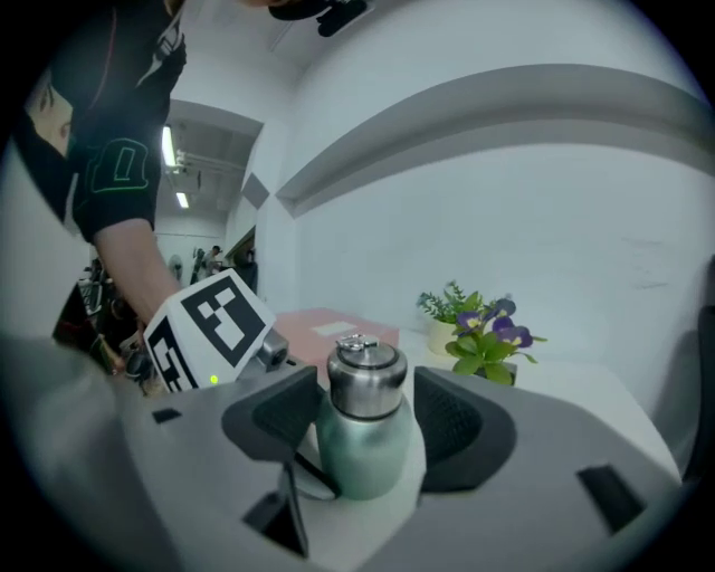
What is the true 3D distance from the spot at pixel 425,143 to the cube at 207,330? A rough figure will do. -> 73 centimeters
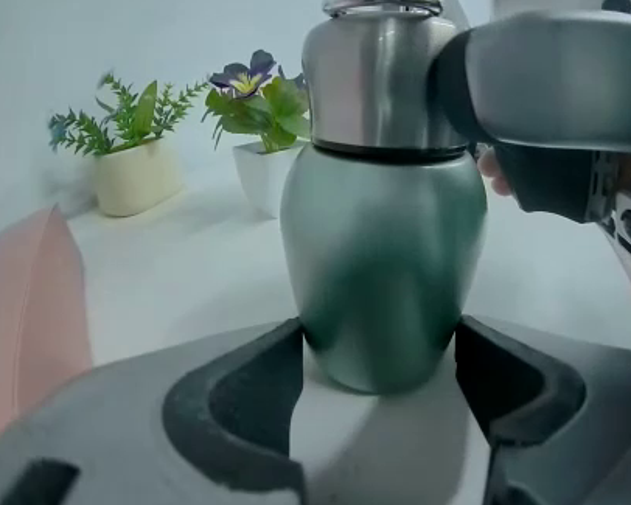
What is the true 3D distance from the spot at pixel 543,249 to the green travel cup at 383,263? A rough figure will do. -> 21 centimeters
